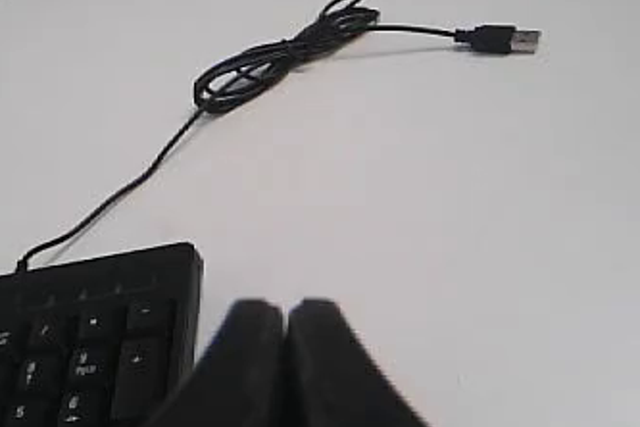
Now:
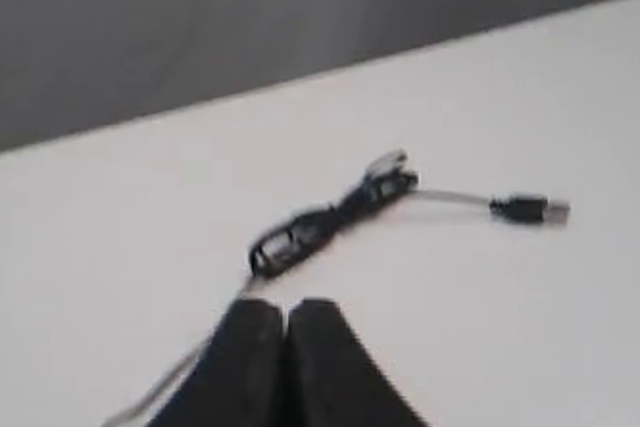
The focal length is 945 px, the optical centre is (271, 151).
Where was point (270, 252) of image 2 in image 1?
[217, 90]
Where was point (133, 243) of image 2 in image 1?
[73, 86]
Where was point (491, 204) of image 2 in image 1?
[455, 37]
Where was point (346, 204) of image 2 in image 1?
[301, 42]
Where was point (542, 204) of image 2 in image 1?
[511, 33]
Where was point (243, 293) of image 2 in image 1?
[187, 130]
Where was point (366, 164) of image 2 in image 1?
[324, 4]
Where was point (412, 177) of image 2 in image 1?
[372, 14]
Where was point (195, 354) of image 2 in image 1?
[133, 190]
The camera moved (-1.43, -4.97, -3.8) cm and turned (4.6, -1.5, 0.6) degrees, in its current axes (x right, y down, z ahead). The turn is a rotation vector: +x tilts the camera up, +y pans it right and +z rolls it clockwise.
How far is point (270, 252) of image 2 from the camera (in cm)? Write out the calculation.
In image 1: (217, 90)
Lens distortion: small
Without the rotation = (217, 90) rotated by (-4.6, 1.5, -0.6) degrees = (242, 166)
Parallax in y = 166 − 252 = -86 px
Pixels from centre = 166 − 151 = 15 px
Depth = (focal length × move down − pixels from centre × move ahead) / parallax = (945 × (-4.97) − 15 × (-3.8)) / (-86) = (-4696.65 − (-57)) / (-86) = -4639.65 / (-86) = 53.9 cm
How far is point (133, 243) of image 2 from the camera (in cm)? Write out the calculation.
In image 1: (73, 86)
Lens distortion: small
Without the rotation = (73, 86) rotated by (-4.6, 1.5, -0.6) degrees = (99, 164)
Parallax in y = 164 − 243 = -79 px
Pixels from centre = 164 − 151 = 13 px
Depth = (focal length × move down − pixels from centre × move ahead) / parallax = (945 × (-4.97) − 13 × (-3.8)) / (-79) = (-4696.65 − (-49.4)) / (-79) = -4647.25 / (-79) = 58.8 cm
